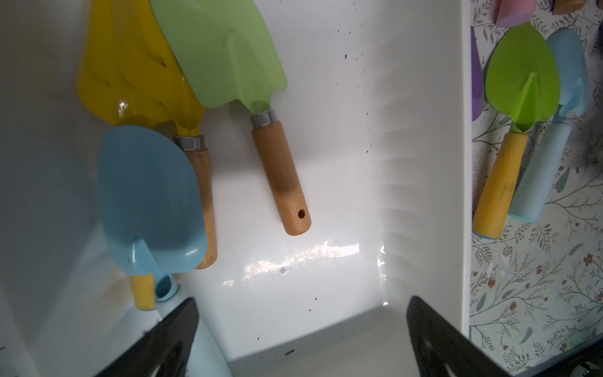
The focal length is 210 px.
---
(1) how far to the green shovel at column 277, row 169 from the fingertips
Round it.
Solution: approx. 0.08 m
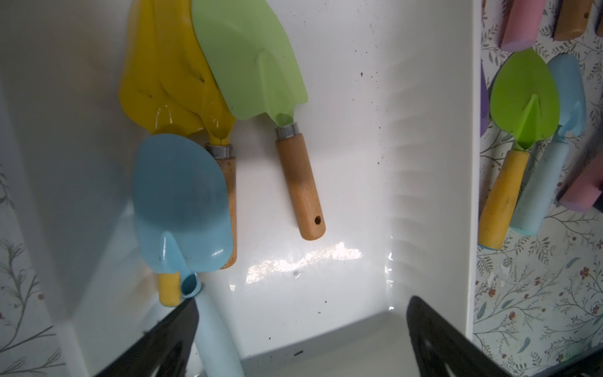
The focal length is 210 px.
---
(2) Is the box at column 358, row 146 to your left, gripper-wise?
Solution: no
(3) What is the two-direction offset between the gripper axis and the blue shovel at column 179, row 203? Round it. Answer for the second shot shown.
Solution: left by 0.08 m and up by 0.02 m
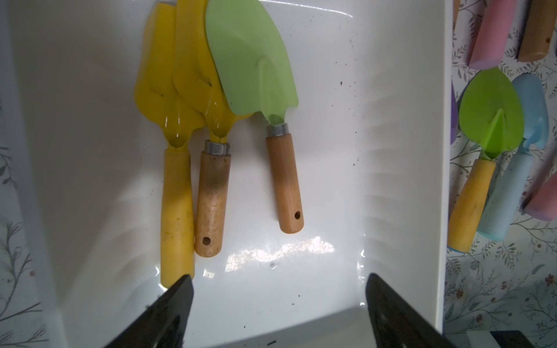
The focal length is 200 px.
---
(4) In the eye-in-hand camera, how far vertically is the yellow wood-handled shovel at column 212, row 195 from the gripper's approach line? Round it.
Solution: up by 0.01 m
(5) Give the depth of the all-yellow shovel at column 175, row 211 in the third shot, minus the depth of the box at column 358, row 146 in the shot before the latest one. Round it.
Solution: -0.06 m
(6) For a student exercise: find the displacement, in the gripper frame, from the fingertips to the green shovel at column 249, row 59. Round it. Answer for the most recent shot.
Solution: left by 0.02 m, up by 0.09 m and forward by 0.10 m
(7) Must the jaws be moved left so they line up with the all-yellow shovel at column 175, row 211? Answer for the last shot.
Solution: yes
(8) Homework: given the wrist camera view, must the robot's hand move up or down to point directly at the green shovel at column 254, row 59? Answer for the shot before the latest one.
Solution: up
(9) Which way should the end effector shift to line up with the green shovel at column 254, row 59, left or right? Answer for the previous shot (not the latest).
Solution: left
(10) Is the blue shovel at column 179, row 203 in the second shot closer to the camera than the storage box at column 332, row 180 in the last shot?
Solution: yes
